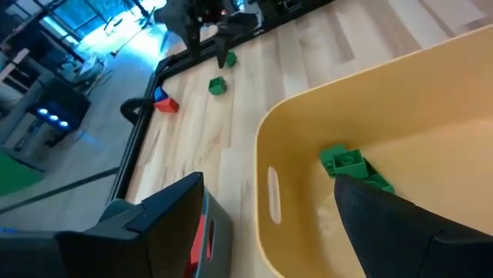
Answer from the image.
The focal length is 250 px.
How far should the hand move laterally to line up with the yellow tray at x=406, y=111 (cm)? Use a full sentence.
Compared with the fingertips, the yellow tray at x=406, y=111 sits off to the side by 16.9 centimeters right.
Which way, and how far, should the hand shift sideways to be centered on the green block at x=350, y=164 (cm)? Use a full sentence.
Measured left/right from the fingertips, the green block at x=350, y=164 sits 10.1 centimeters right.
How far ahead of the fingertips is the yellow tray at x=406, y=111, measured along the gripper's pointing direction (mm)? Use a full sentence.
In the pointing direction, the distance still to close between the jaws and the yellow tray at x=406, y=111 is 182 millimeters.
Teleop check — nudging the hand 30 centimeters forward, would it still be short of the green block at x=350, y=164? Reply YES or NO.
NO.
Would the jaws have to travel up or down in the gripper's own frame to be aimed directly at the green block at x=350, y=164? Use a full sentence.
In the tool frame, pointing straight at the green block at x=350, y=164 requires the gripper to move down.
